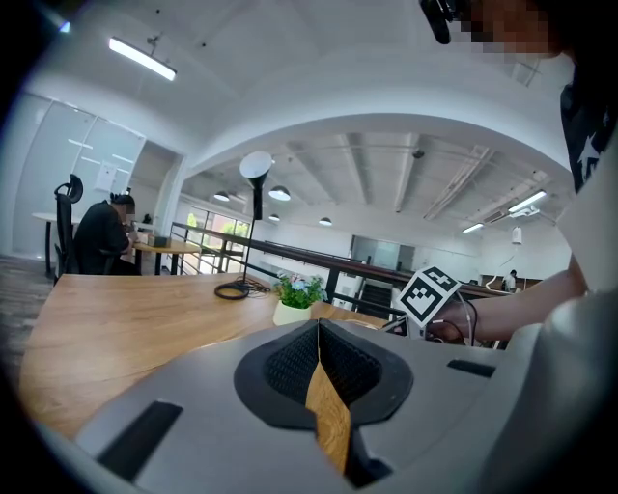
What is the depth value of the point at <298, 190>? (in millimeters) 6181mm
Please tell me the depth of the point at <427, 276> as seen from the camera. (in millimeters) 213mm
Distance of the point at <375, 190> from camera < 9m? Yes
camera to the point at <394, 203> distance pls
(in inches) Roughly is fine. 220in
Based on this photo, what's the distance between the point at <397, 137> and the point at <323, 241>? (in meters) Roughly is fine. 4.77m
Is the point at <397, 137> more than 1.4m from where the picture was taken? Yes
